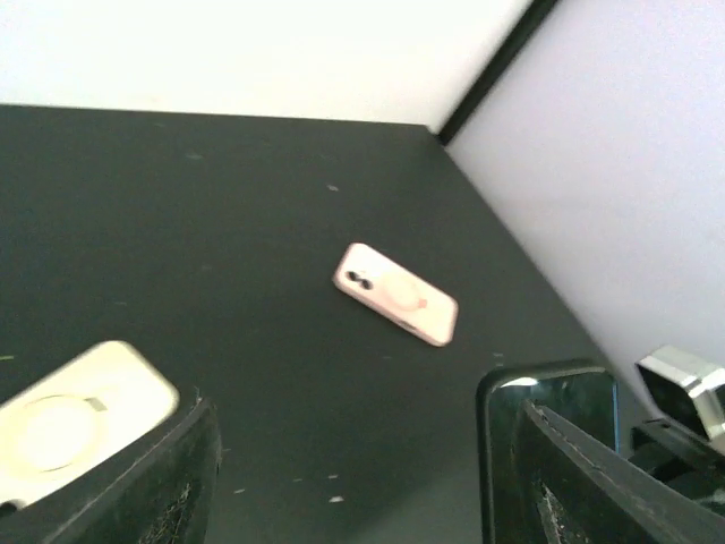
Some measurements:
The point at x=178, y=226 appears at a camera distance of 17.6 inches.
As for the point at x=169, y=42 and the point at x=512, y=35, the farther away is the point at x=512, y=35.
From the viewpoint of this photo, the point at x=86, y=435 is 11.8 inches away.
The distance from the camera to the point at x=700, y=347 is 24.3 inches.
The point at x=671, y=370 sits 9.9 inches from the camera.
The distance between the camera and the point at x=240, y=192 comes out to 20.2 inches.
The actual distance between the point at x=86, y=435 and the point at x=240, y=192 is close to 11.8 inches.
